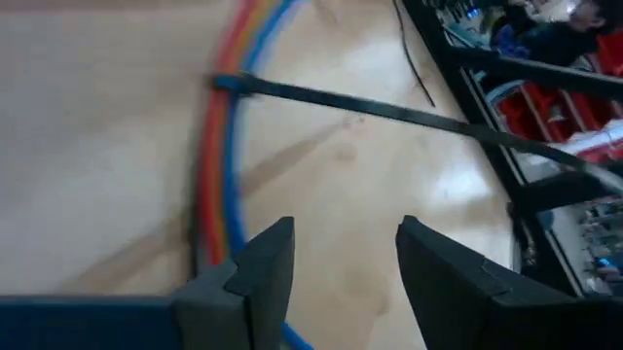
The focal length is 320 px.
[request] Quick one: depth of the spot at pixel (274, 294)?
[reply] 7.8 centimetres
[request] Estimate the distance between the camera and the spot at pixel (412, 289).
[reply] 9.1 centimetres
[request] How far is it from the spot at pixel (274, 294) over to the spot at pixel (34, 330)?
[reply] 4.9 centimetres
